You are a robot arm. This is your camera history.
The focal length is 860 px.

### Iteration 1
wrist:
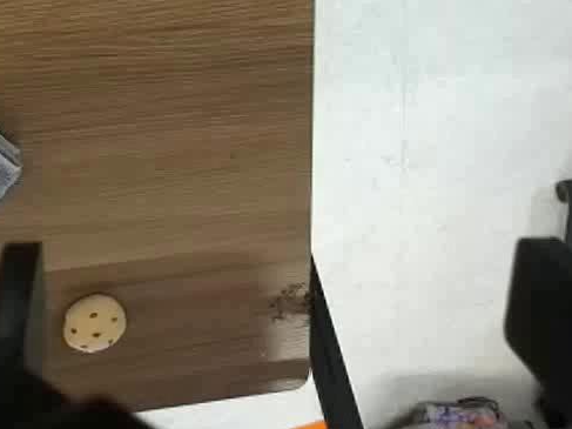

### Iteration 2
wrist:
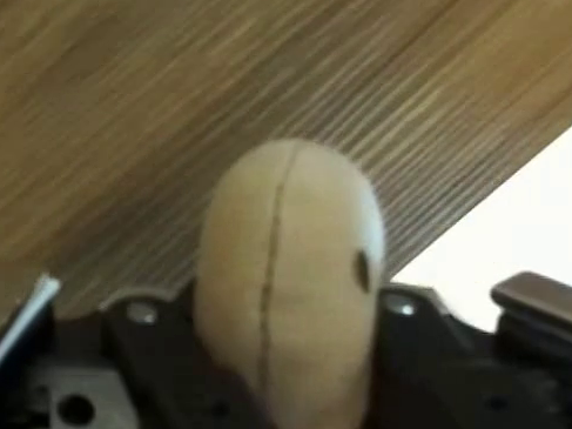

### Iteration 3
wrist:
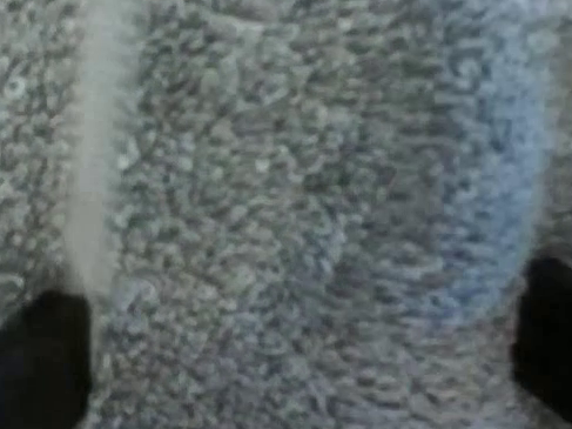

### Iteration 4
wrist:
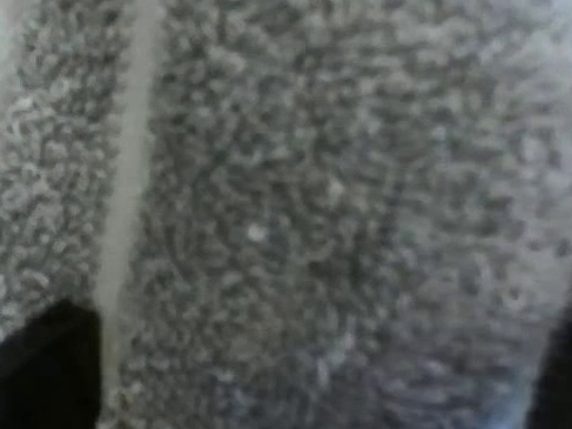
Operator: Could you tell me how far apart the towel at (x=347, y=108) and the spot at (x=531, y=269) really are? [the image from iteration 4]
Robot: 1.5 in
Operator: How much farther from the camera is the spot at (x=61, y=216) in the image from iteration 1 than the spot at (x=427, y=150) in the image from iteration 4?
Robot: 22.1 in
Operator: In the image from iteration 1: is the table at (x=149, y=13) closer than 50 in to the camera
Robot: yes
